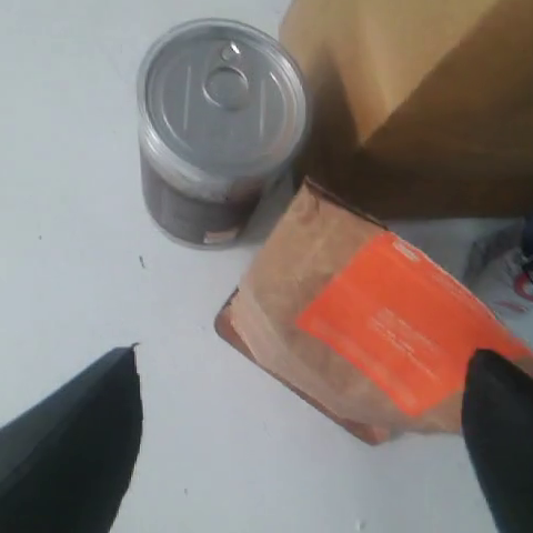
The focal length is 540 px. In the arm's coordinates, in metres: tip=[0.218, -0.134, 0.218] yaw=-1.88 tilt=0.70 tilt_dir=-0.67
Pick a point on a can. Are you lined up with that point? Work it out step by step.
Can: at (224, 106)
Spot straight below the gripper: (197, 397)
Error right in the image ≈ -0.007 m (measured parallel to the ground, though from here the point appears right of the landing spot)
Error up in the image ≈ 0.122 m
Image right, in the arm's axes = (cos(yaw), sin(yaw)) = (cos(-1.88), sin(-1.88)) = (-0.304, -0.953)
Image up, in the arm's axes = (-sin(yaw), cos(yaw)) = (0.953, -0.304)
Move = error right * image right + error up * image up = -0.007 * (-0.304, -0.953) + 0.122 * (0.953, -0.304) = (0.118, -0.030) m
New position = tip + move = (0.218, -0.134) + (0.118, -0.030) = (0.336, -0.164) m
Length of the move = sqrt(0.118^2 + (-0.030)^2) = 0.122 m
Lined up (within 0.02 m)? 0.122 >= 0.02, so no
